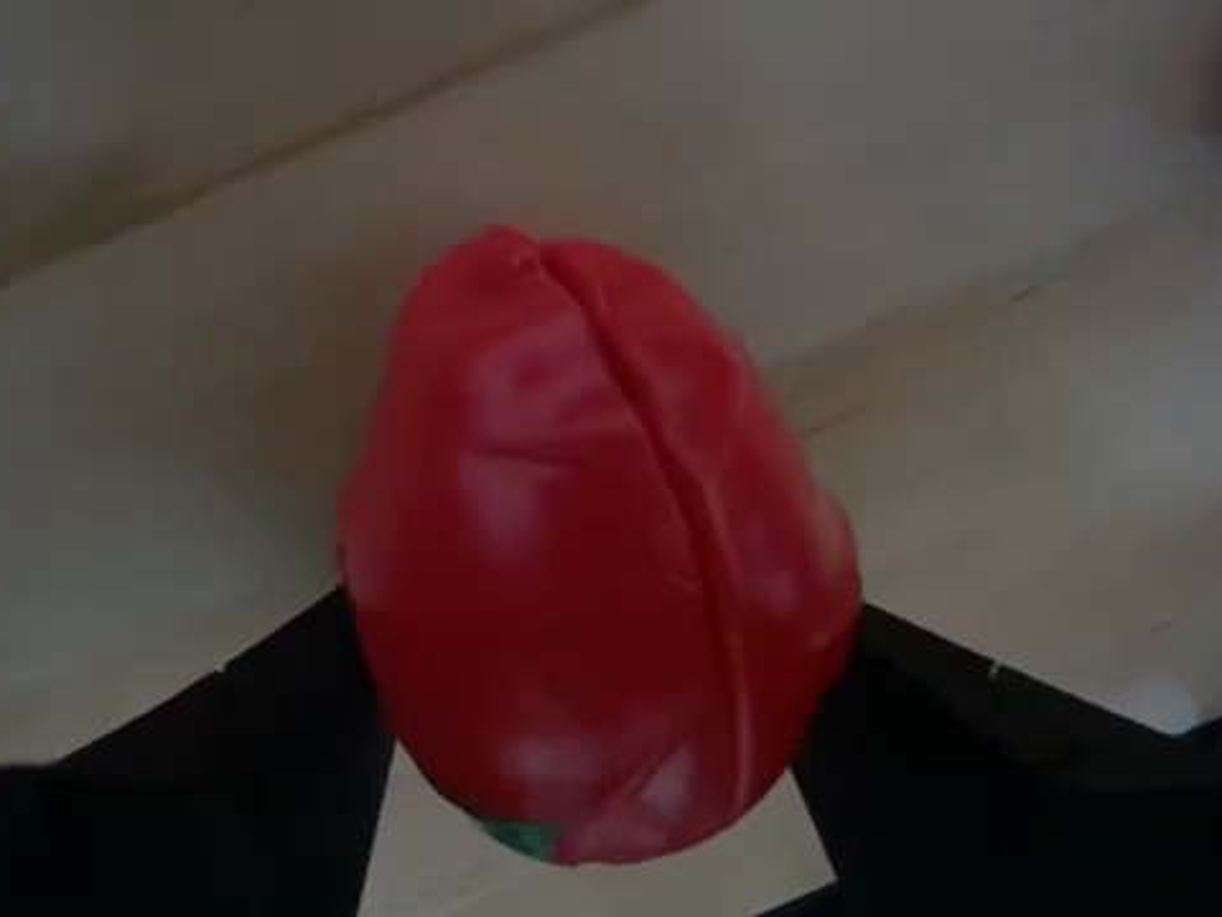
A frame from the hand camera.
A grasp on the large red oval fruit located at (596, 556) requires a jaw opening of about 1.8 in.
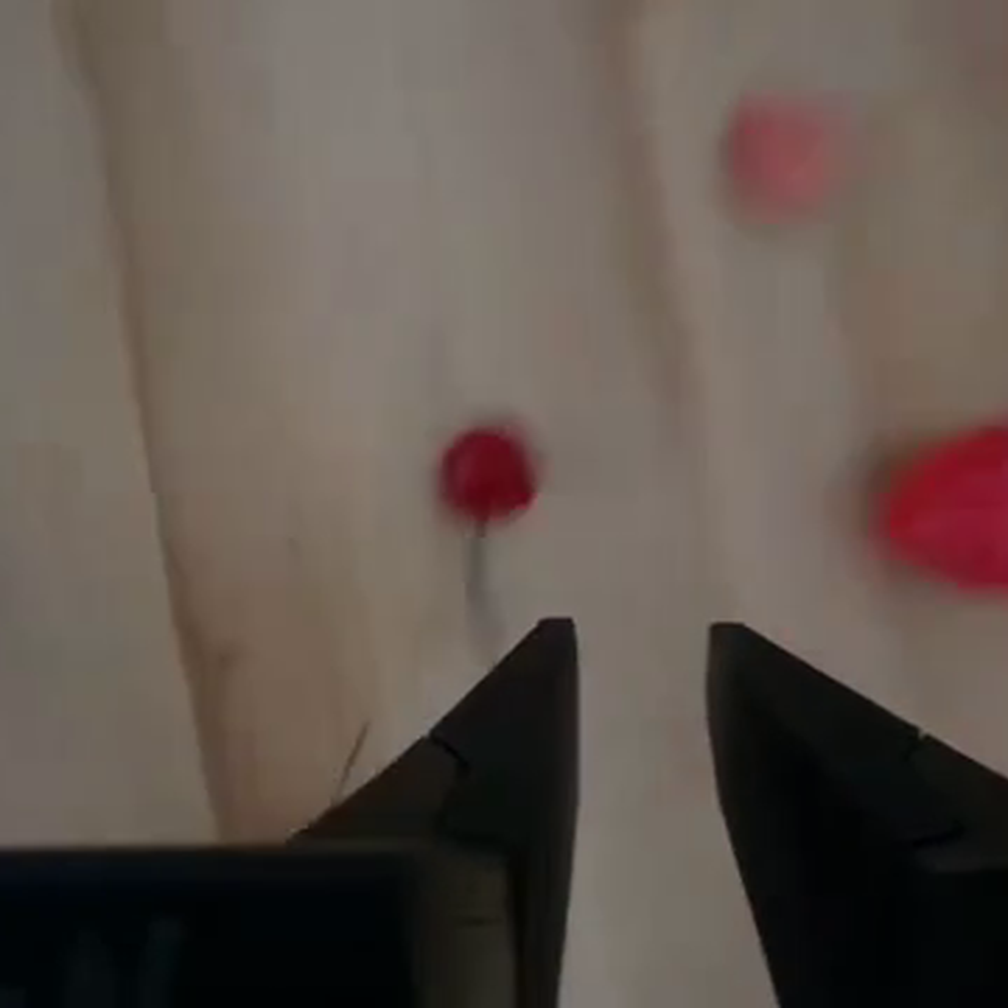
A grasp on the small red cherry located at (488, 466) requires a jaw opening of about 0.9 in.
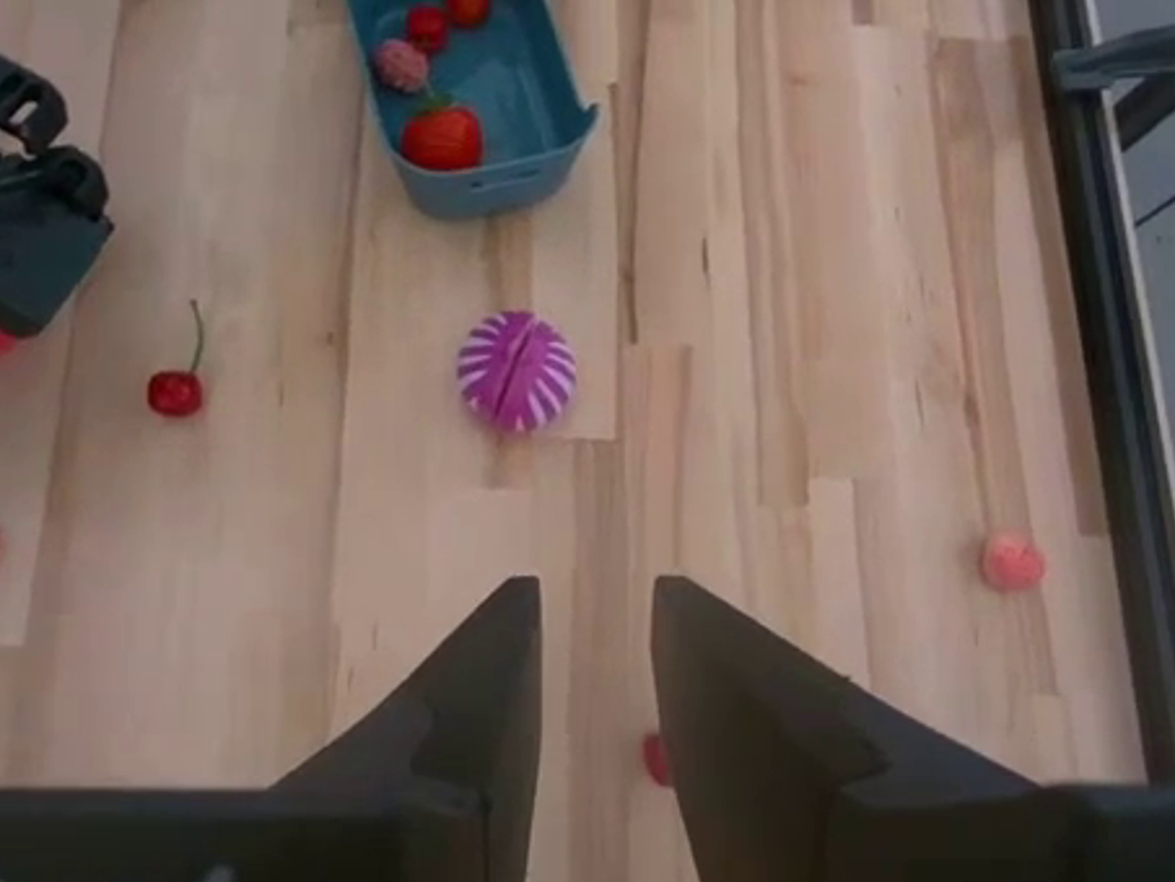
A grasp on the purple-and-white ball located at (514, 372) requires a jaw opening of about 2.2 in.
